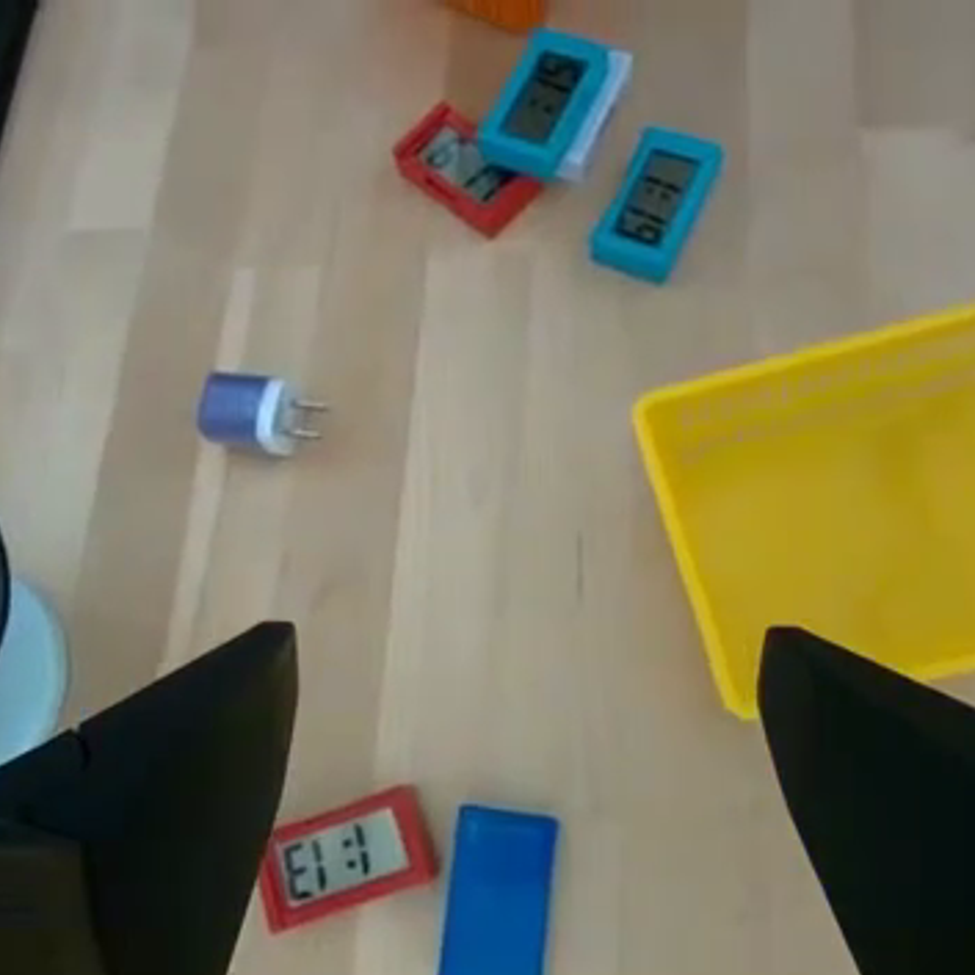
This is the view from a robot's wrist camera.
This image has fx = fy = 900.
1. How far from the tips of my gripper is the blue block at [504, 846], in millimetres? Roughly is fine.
I estimate 224 mm.
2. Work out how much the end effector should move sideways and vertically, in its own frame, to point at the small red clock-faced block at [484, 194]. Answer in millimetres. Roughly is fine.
You'd move 8 mm right and 50 mm up.
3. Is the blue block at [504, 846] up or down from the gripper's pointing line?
It's down in the gripper's frame.
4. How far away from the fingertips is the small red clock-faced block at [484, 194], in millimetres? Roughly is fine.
Estimated at 329 mm.
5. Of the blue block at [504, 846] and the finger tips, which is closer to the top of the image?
The finger tips are nearer the top of the image than the blue block at [504, 846].
